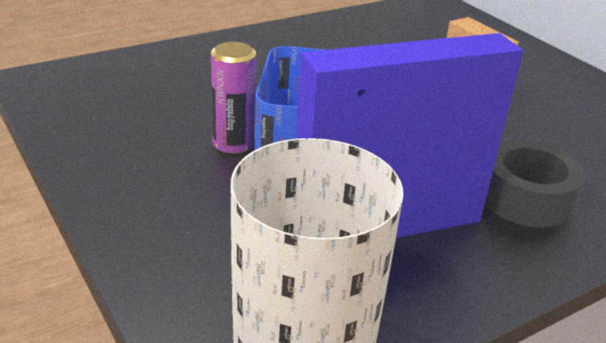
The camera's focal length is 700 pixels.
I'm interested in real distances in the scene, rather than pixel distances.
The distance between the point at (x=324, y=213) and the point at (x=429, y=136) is 14.6 cm.
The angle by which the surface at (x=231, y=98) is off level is 90 degrees.
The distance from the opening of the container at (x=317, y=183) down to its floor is 17.1 cm.
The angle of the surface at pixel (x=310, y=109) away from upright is 0 degrees.
